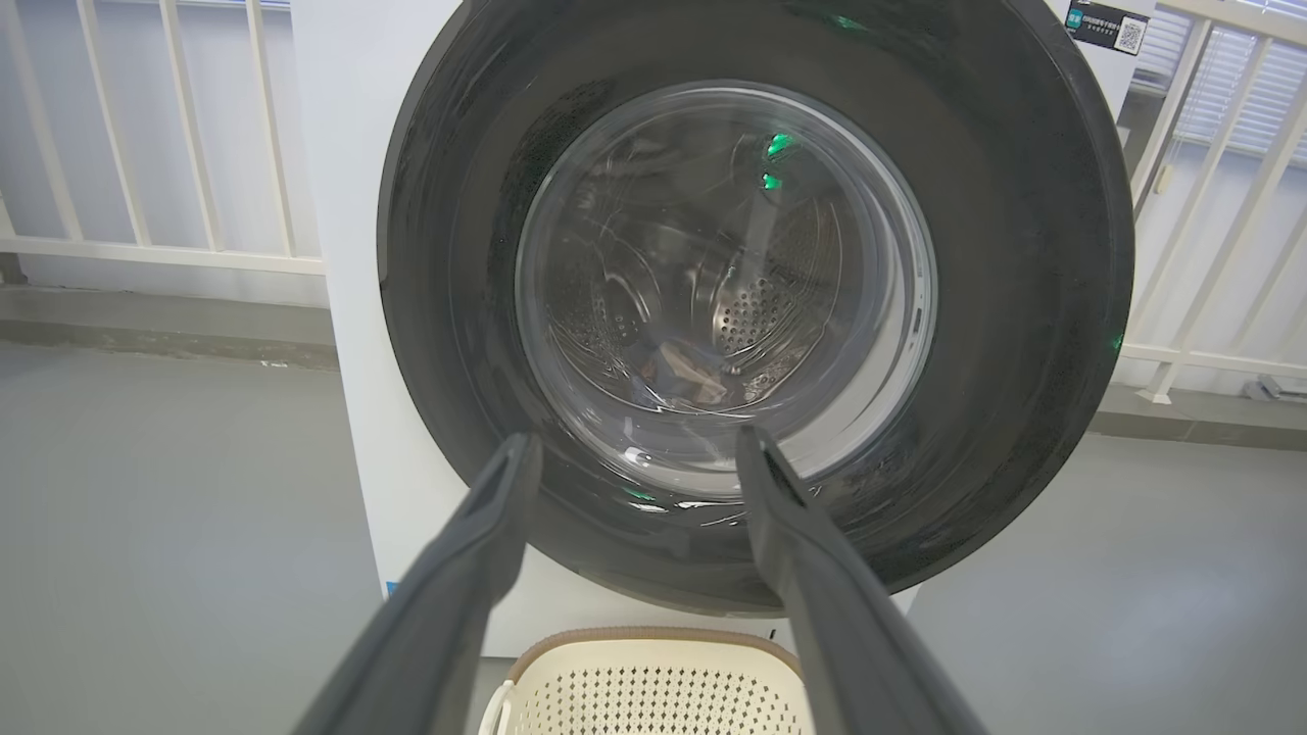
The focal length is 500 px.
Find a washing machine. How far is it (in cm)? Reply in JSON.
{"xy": [706, 215], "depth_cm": 37.7}
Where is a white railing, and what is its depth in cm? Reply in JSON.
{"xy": [143, 251], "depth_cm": 96.3}
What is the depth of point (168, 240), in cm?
98.9
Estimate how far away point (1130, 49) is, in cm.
33.0
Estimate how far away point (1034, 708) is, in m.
0.55
